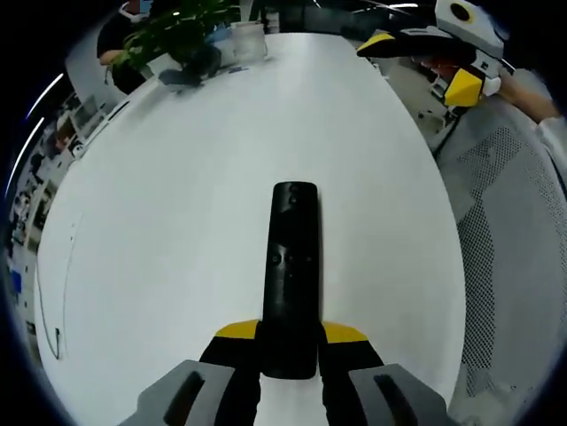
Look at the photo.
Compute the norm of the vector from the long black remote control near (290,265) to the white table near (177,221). approx. 12.4 centimeters
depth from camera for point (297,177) approx. 17.6 centimeters
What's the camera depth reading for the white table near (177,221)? approx. 16.0 centimeters
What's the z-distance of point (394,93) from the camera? approx. 27.2 centimeters
